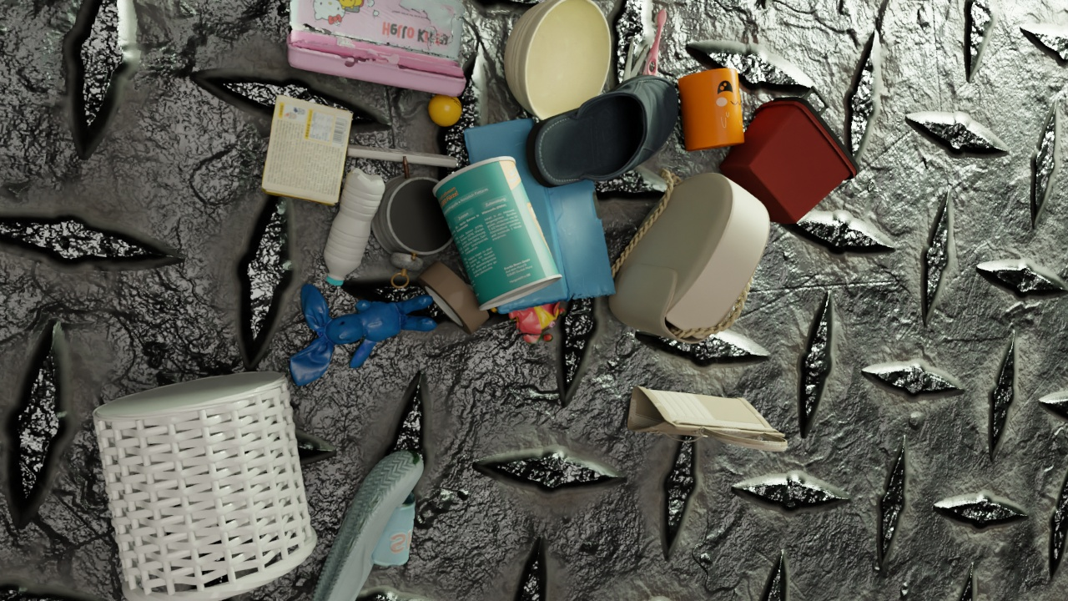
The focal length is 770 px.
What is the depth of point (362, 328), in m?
0.857
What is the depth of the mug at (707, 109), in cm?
103.8
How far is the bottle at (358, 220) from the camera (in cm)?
88.1
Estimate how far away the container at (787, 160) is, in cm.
105.8
